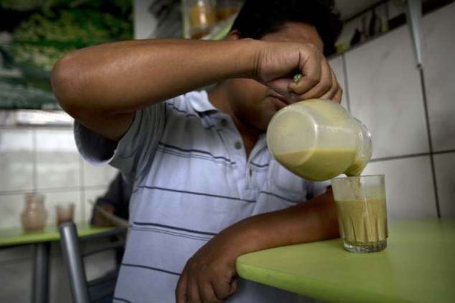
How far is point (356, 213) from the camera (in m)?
0.50
